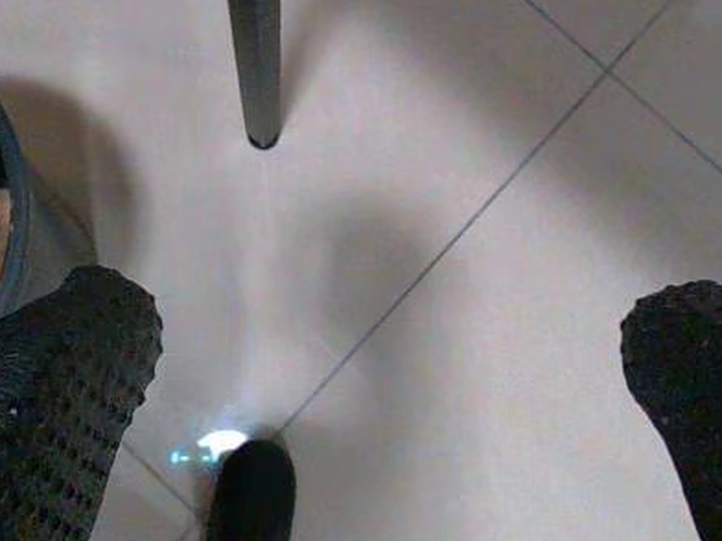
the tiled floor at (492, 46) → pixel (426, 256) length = 21.6 cm
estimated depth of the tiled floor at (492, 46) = 70.6 cm
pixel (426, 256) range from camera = 66.5 cm
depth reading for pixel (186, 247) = 65.2 cm
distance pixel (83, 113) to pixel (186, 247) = 15.8 cm
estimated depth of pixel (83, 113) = 66.6 cm
